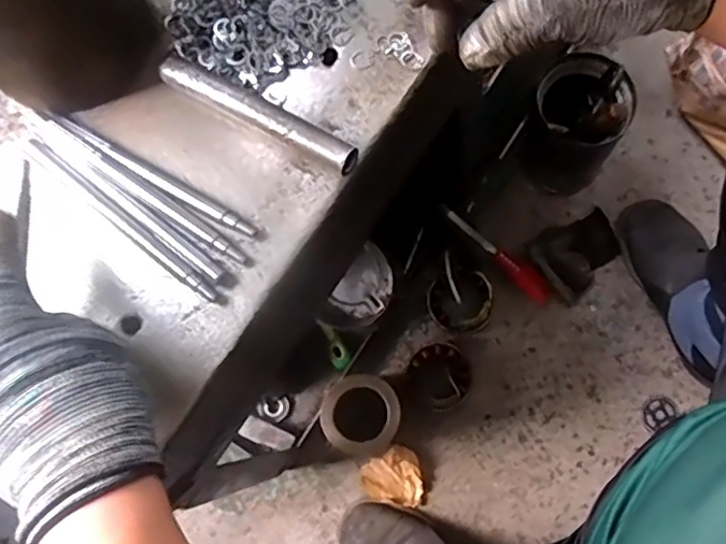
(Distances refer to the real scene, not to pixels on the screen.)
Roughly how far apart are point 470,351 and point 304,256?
0.249 metres

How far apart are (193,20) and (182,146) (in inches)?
3.46

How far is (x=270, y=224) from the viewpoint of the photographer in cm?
42.8

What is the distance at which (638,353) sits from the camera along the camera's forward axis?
796 mm

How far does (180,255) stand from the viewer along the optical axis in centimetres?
42.4

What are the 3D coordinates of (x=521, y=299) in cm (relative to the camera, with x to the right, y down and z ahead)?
(21.6, 3.8, 82.3)

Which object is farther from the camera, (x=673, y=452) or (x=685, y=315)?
(x=685, y=315)

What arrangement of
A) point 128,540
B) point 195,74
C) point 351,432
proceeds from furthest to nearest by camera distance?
point 351,432 → point 195,74 → point 128,540

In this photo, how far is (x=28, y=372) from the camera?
0.327m

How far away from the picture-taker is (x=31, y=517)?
31.3 centimetres

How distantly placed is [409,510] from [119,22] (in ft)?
1.990

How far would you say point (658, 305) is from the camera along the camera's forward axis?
30.35 inches

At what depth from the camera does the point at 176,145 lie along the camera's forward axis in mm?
449

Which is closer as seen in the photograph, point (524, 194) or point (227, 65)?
point (227, 65)

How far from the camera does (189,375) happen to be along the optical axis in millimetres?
417

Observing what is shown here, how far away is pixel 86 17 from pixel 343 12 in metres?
0.160

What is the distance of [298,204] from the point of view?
1.408ft

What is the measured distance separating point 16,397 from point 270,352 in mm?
484

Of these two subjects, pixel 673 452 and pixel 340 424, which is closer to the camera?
pixel 673 452

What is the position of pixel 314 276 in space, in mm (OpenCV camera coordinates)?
(-57, 7, 808)

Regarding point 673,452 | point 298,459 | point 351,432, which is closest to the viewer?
point 673,452

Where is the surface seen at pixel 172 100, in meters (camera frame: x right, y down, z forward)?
(-0.129, -0.119, 0.466)

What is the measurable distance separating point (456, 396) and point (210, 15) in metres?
0.505
